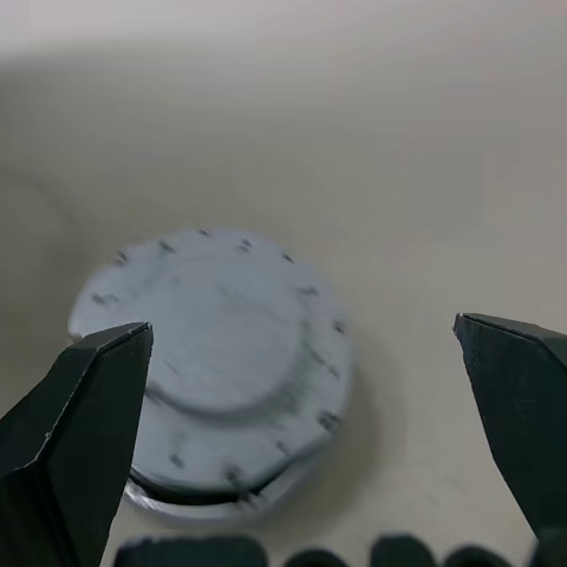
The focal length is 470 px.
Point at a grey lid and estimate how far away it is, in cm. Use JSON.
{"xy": [222, 343], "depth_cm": 14.3}
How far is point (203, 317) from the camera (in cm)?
14.9
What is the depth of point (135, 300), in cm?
15.3
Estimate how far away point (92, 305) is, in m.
0.144
